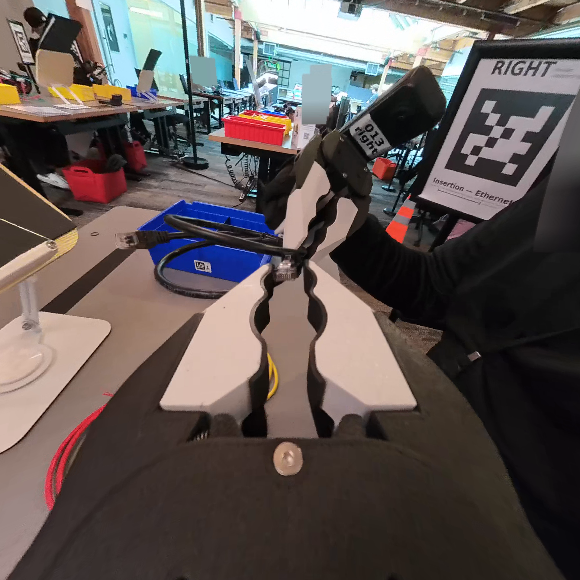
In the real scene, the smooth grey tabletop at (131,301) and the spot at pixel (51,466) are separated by thirty centimetres, point to point.
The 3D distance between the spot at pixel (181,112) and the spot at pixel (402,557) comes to five hundred forty-five centimetres.
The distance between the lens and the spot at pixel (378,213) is three hundred twenty-one centimetres.
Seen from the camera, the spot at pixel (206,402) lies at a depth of six centimetres.
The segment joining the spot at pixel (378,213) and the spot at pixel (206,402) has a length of three hundred fifty-two centimetres.
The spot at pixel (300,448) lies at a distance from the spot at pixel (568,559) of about thirty-eight centimetres.
